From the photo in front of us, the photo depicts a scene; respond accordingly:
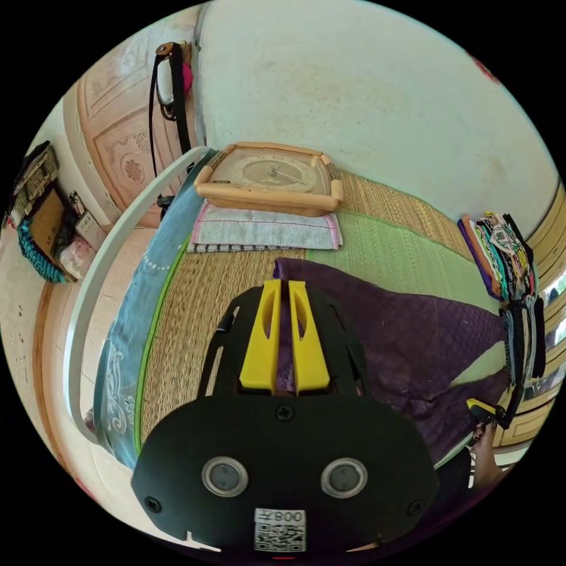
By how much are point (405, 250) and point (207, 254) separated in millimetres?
536

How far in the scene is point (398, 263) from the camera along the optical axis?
39.0 centimetres

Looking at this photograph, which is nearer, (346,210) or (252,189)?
(252,189)

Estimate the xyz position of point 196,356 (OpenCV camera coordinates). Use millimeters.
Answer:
(-150, 115, 239)

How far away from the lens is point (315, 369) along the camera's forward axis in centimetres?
6.6

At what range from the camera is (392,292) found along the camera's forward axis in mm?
341

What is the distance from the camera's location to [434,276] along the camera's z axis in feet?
1.290

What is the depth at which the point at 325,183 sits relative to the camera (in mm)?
415

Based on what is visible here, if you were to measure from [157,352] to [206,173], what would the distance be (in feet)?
1.407

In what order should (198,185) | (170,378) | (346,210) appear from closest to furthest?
(170,378) < (198,185) < (346,210)

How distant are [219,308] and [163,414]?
224mm

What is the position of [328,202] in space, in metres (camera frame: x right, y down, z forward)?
(0.096, -0.192, 0.340)

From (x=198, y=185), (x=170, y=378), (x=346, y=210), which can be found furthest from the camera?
(x=346, y=210)

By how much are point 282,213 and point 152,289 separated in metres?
0.335

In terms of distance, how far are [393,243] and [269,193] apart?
37.2 cm

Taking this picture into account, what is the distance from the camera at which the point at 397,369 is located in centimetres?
24.8

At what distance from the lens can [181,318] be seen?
0.262m

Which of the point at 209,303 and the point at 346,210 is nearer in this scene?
the point at 209,303

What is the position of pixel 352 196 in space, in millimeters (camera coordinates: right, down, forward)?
(225, -307, 485)

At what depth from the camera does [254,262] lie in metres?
0.333

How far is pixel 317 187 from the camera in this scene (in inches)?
16.28

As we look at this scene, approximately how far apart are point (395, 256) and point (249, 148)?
0.605 metres

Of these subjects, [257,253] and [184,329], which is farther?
[257,253]
